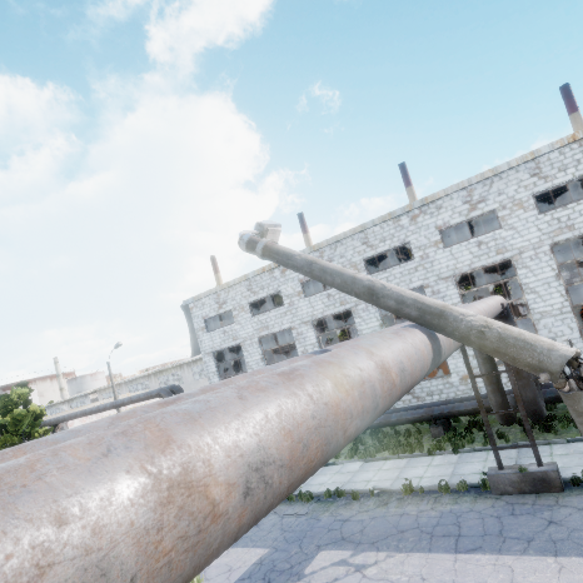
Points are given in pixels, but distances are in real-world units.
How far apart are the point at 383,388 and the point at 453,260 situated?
2011cm

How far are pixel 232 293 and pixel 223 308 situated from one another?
1.40m

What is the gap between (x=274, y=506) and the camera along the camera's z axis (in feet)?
5.29

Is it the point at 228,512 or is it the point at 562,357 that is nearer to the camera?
the point at 228,512

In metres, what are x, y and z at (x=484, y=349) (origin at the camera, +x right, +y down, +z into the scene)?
(1.93, 0.59, 3.92)

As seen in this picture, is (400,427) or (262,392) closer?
(262,392)

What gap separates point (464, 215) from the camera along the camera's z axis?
20.7 meters

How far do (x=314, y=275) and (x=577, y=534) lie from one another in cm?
866

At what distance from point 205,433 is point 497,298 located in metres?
12.0

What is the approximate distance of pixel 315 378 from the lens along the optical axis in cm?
214

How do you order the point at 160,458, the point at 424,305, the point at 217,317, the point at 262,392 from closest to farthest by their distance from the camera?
the point at 160,458 < the point at 262,392 < the point at 424,305 < the point at 217,317

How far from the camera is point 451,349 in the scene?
473cm

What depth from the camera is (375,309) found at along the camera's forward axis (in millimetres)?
23286

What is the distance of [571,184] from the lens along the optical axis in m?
28.0

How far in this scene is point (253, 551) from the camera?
1171 cm

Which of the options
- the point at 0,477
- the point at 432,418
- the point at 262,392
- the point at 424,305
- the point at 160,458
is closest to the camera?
the point at 0,477

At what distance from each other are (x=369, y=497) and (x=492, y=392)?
5.55 metres

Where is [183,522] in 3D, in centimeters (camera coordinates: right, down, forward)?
(-32, 68, 116)

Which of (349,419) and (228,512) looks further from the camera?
(349,419)

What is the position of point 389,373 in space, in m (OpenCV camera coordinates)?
(0.70, 0.59, 2.82)

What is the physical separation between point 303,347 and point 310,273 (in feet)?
70.1

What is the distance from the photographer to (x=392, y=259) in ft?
126

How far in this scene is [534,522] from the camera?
359 inches
